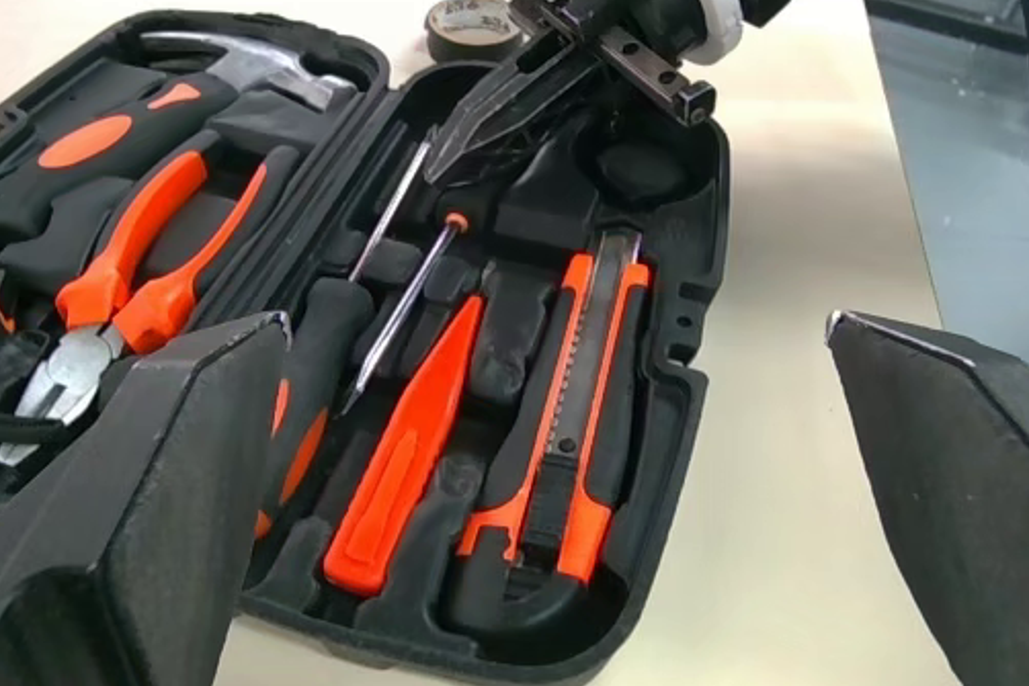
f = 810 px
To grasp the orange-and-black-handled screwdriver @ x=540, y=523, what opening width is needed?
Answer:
3.5 centimetres
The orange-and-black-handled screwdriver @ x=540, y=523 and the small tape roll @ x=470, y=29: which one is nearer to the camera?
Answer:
the orange-and-black-handled screwdriver
